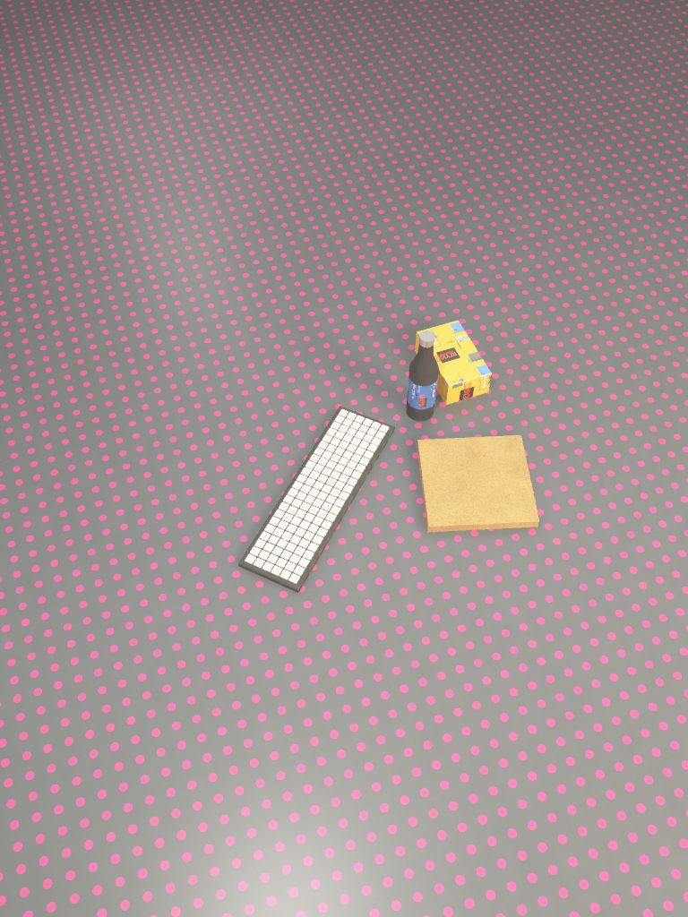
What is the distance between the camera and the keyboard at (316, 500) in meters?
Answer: Its depth is about 1.88 metres.
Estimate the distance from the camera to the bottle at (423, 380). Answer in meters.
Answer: Maybe 1.91 metres.
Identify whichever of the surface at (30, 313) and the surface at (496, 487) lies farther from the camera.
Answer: The surface at (30, 313) is the farther one.
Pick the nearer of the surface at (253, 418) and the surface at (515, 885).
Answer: The surface at (515, 885) is nearer the lens.
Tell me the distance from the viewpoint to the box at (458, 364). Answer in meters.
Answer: Roughly 2.03 metres.
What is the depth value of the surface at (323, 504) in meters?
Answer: Approximately 1.87 metres.
